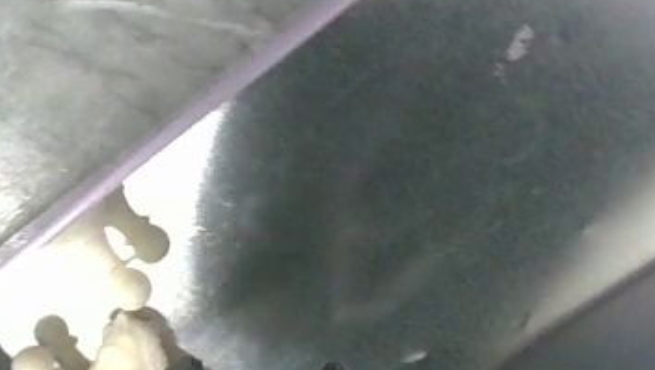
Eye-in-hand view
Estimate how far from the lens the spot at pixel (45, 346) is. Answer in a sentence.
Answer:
Its depth is about 6.4 in.
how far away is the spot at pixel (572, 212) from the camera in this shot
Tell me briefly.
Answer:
Looks like 6.2 in.
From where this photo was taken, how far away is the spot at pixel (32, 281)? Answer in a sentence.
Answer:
It's about 6.3 in away.
